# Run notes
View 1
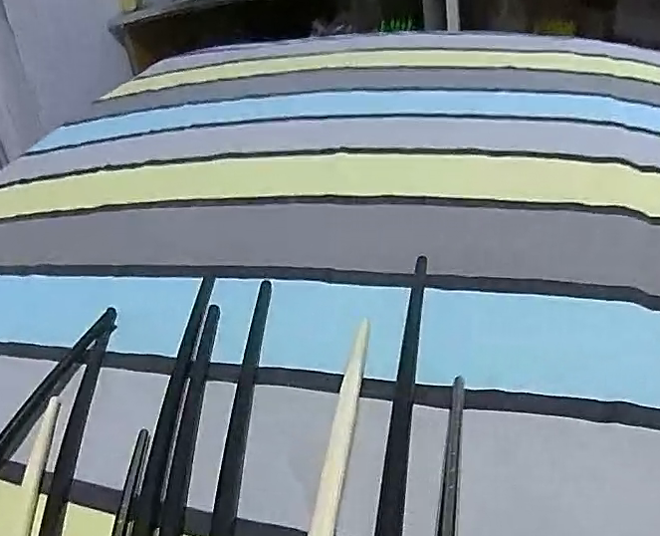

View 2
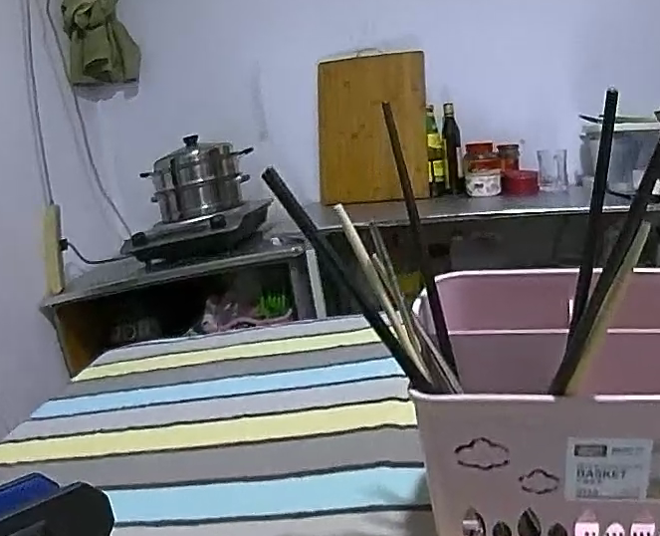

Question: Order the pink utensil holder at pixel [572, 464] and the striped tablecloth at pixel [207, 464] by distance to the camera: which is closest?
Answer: pink utensil holder

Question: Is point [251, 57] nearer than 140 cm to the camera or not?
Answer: no

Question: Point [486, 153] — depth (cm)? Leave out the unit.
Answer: 166.0

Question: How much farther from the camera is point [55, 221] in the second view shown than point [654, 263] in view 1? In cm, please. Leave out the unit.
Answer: 132.4

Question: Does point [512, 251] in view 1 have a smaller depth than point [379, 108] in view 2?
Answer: yes

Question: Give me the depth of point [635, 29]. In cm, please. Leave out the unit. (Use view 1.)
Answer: 122.4

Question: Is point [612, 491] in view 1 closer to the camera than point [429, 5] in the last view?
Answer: yes

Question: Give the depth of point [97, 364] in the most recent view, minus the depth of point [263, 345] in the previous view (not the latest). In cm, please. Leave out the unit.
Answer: 58.7

